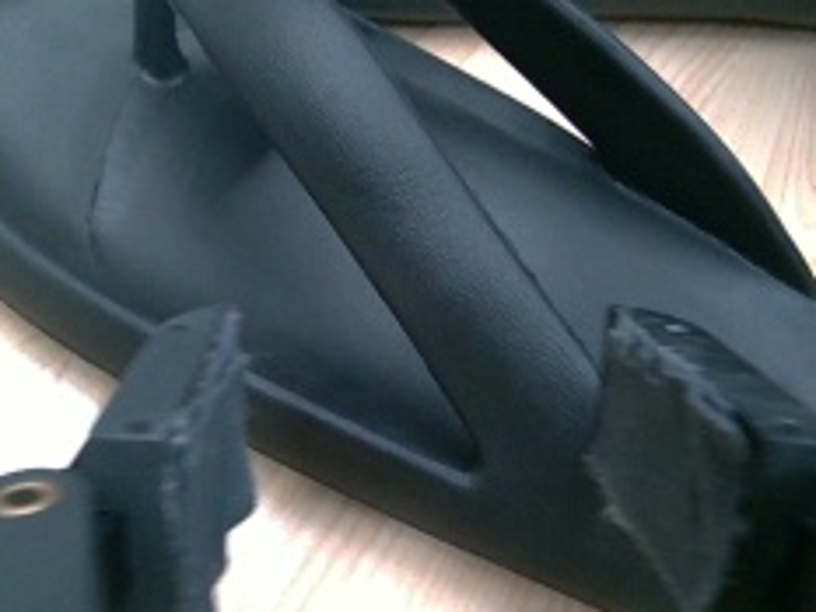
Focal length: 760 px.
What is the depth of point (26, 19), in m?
0.181
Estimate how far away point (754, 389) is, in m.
0.079
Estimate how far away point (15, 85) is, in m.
0.173
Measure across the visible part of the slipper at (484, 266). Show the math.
Physical span ~ 11.1 cm
Endpoints: (362, 498), (607, 34)
Apparent span = sqrt((607 - 362)**2 + (498 - 34)**2) = 525 px
